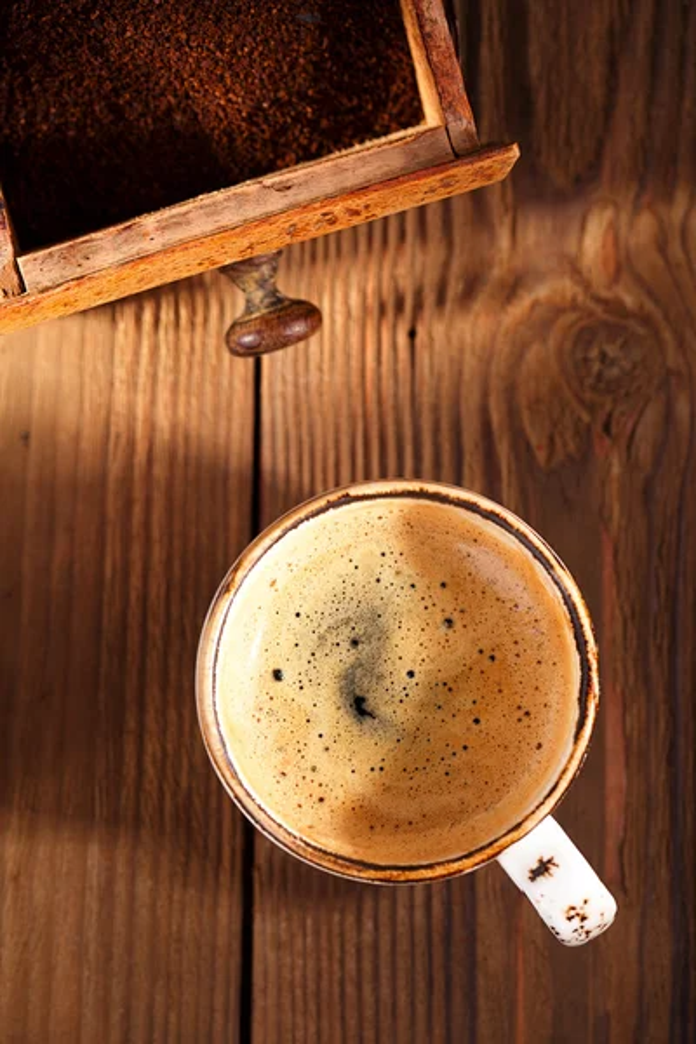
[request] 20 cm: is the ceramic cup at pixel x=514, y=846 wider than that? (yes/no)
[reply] No
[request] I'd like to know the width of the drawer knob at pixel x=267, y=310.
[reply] That'd be about 2.0 cm.
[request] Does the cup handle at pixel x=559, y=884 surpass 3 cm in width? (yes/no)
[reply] No
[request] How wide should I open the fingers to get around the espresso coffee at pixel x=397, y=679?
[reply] Around 8.4 cm, I'd say.
